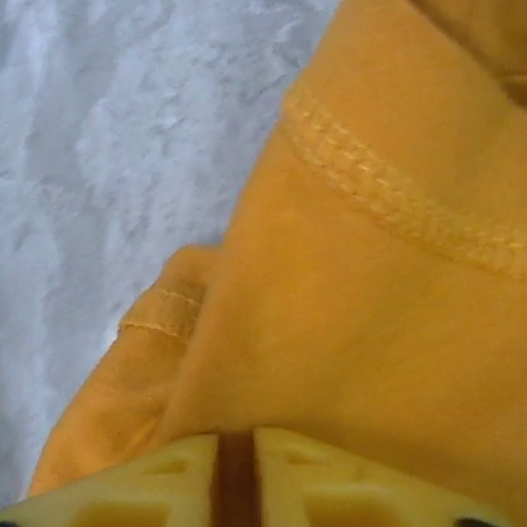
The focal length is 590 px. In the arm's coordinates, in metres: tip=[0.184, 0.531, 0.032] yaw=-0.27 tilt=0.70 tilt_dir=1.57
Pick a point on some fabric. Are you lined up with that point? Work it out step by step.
Fabric: pixel (410, 358)
Where the gripper would land if lowered straight down: (238, 459)
Gap right in the image ≈ 0.028 m
Gap up in the image ≈ 0.016 m
Image right, in the arm's axes = (cos(yaw), sin(yaw)) = (cos(-0.27), sin(-0.27)) = (0.964, -0.267)
Image up, in the arm's axes = (-sin(yaw), cos(yaw)) = (0.267, 0.964)
Move = gap right × image right + gap up × image up = 0.028 × (0.964, -0.267) + 0.016 × (0.267, 0.964) = (0.031, 0.008) m
New position = tip + move = (0.184, 0.531) + (0.031, 0.008) = (0.215, 0.539) m
Distance to move = √(0.031² + 0.008²) = 0.032 m
Lined up (within 0.02 m)? 0.032 ≥ 0.02, so no
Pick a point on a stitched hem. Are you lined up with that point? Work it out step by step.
Stitched hem: pixel (455, 230)
Where the gripper would land if lowered straight down: (238, 459)
Gap right in the image ≈ 0.036 m
Gap up in the image ≈ 0.035 m
Image right, in the arm's axes = (cos(yaw), sin(yaw)) = (cos(-0.27), sin(-0.27)) = (0.964, -0.267)
Image up, in the arm's axes = (-sin(yaw), cos(yaw)) = (0.267, 0.964)
Move = gap right × image right + gap up × image up = 0.036 × (0.964, -0.267) + 0.035 × (0.267, 0.964) = (0.044, 0.024) m
New position = tip + move = (0.184, 0.531) + (0.044, 0.024) = (0.228, 0.555) m
Distance to move = √(0.044² + 0.024²) = 0.050 m
Lined up (within 0.02 m)? 0.050 ≥ 0.02, so no
